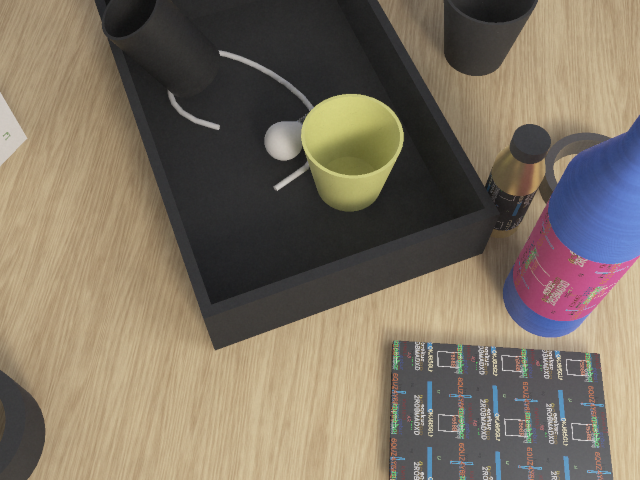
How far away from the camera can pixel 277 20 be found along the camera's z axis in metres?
0.826

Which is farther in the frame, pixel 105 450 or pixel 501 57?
pixel 501 57

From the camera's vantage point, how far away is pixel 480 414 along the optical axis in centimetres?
61.6

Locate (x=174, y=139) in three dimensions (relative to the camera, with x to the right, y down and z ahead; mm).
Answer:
(-145, -100, 753)

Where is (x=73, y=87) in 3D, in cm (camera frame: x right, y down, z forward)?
(-25.7, -15.9, 78.6)

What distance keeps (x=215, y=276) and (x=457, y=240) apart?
0.218 meters

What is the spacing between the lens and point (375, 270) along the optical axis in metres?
0.636

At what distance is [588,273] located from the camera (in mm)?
545

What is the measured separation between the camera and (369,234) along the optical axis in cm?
70.5

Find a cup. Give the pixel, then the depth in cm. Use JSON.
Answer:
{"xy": [351, 149], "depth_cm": 73.2}

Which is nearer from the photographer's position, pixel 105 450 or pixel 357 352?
pixel 105 450

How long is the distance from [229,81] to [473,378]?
391 millimetres

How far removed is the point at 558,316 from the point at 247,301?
254 millimetres

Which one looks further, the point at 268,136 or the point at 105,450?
the point at 268,136

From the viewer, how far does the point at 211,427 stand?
624 mm

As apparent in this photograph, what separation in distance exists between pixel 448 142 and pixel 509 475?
0.283 meters

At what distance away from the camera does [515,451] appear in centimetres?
60.3

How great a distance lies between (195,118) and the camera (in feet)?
2.487
